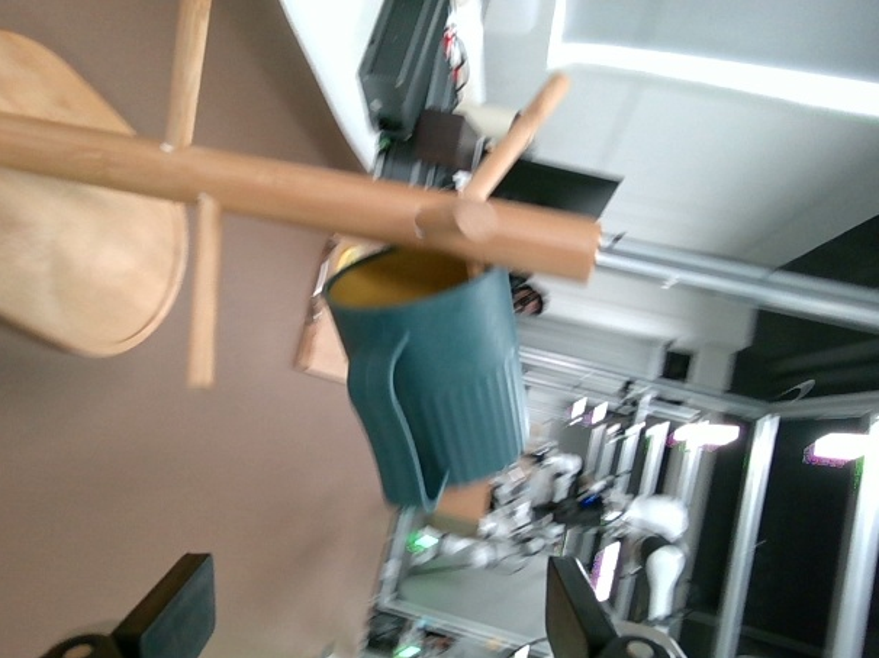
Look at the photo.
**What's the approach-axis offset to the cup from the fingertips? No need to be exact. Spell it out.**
Five centimetres.

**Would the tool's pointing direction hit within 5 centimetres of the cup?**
No.

